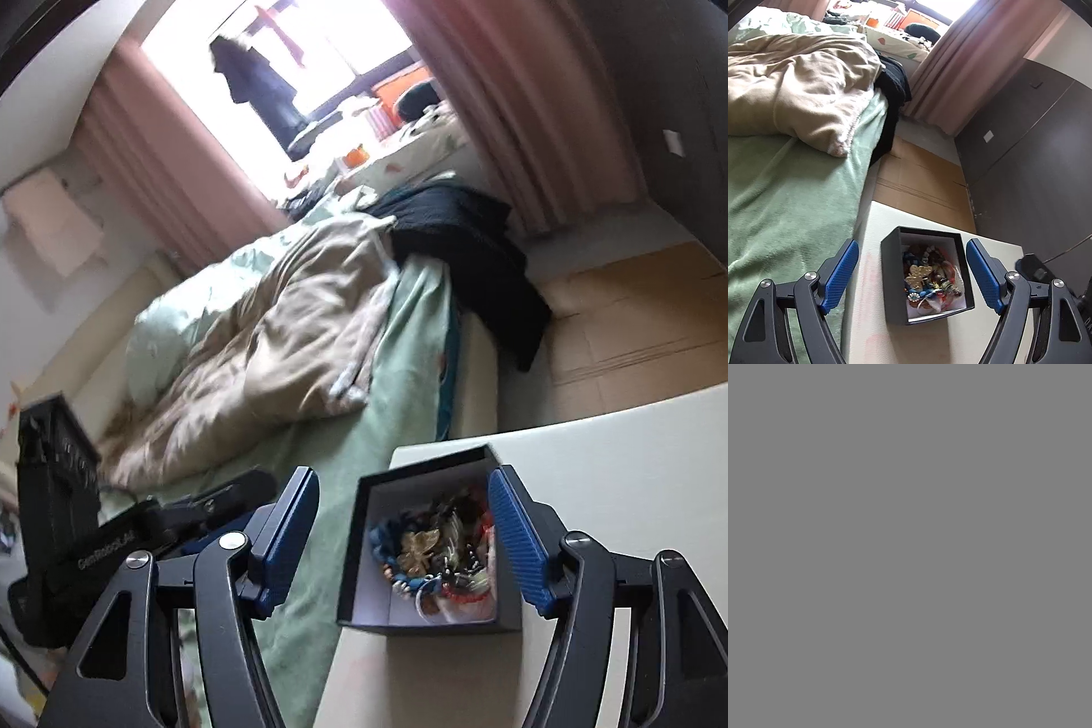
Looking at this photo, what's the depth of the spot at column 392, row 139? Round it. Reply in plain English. From the lens, the spot at column 392, row 139 is about 175 centimetres away.
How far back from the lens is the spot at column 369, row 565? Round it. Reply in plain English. The spot at column 369, row 565 sits 21 centimetres from the camera.
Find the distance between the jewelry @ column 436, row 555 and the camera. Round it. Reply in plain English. From the viewpoint of this photo, the jewelry @ column 436, row 555 is 20 centimetres away.
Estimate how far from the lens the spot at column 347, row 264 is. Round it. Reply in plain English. The z-distance from the camera to the spot at column 347, row 264 is 67 centimetres.
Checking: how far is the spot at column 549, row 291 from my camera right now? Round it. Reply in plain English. The distance from the camera to the spot at column 549, row 291 is 106 centimetres.
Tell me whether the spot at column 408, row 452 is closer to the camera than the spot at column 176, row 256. yep
